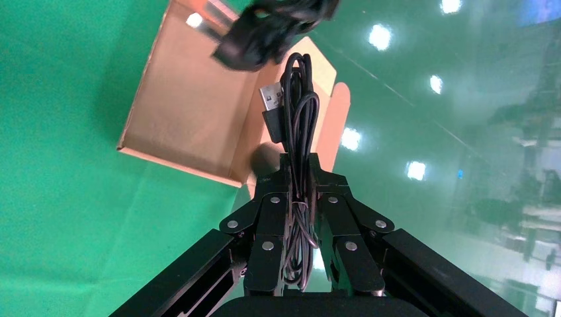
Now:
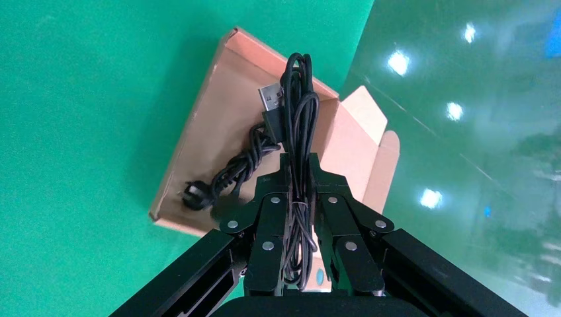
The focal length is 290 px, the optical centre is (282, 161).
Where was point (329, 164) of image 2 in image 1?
hidden
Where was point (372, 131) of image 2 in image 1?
[323, 83]
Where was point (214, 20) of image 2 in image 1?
out of view
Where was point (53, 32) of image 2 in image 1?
out of view
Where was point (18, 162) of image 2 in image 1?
out of view
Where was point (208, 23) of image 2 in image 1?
out of view
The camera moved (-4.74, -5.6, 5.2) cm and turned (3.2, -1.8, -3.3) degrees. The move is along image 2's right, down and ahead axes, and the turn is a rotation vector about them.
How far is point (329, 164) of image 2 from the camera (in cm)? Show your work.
Same point in image 1: hidden, so can't triangulate
Estimated depth ≈ 42.9 cm
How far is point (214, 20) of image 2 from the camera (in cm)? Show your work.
Same point in image 1: out of view, so can't triangulate
Estimated depth ≈ 36.7 cm
